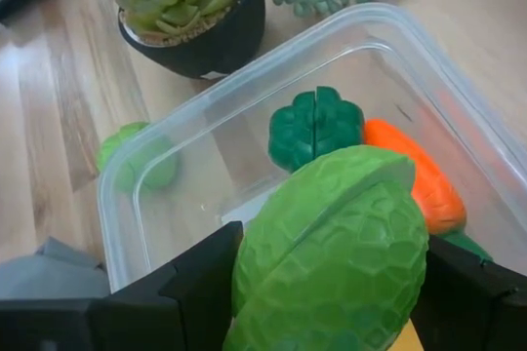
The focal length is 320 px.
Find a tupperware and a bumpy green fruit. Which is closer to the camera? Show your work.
Tupperware: at (157, 175), depth ≈ 21.6 cm
Bumpy green fruit: at (328, 248), depth ≈ 6.5 cm
Depths: 6.5 < 21.6
Closer to the camera: bumpy green fruit
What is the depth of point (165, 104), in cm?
25.8
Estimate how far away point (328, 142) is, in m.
0.15
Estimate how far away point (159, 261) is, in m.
0.22
